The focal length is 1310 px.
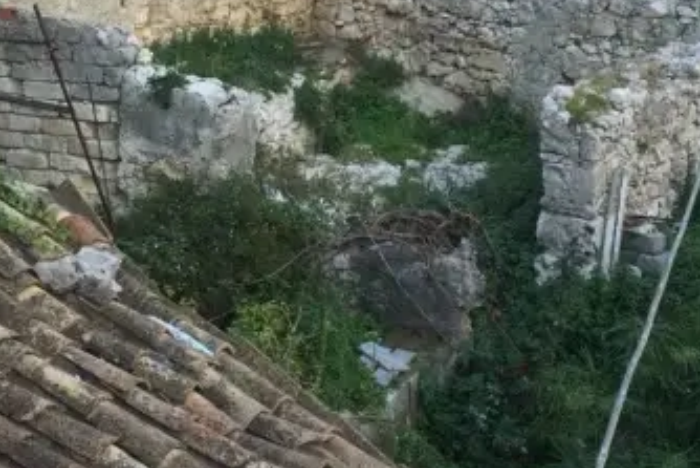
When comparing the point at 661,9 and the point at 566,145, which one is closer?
the point at 566,145

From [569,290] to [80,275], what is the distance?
4025 millimetres

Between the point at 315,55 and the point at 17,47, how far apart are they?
4.50 m

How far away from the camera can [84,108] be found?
7823 mm

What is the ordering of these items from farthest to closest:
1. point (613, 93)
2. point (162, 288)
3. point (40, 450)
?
point (613, 93) → point (162, 288) → point (40, 450)

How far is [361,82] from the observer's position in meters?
11.5

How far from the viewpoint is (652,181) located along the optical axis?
8863 millimetres

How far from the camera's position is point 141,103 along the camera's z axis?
300 inches

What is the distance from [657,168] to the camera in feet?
29.1

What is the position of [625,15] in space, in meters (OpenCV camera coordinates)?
(2.15, -1.70, 10.18)

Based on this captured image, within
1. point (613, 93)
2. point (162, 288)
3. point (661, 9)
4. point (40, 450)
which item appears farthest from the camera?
point (661, 9)

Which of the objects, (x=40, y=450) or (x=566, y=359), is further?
(x=566, y=359)

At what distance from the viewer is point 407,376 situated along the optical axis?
767 cm

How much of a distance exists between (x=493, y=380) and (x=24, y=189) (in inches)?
134

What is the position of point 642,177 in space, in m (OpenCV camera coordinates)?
(1.94, -0.38, 8.73)

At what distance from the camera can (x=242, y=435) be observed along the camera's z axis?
4.34m

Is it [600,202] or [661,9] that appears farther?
[661,9]

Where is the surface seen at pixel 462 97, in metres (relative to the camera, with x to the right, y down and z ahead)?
(0.99, -1.20, 11.51)

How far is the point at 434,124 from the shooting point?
11173 millimetres

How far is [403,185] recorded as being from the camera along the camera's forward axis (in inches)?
358

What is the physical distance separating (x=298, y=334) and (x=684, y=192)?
11.5 feet

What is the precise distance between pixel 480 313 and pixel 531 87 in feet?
11.0

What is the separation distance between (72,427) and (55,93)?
3998 mm
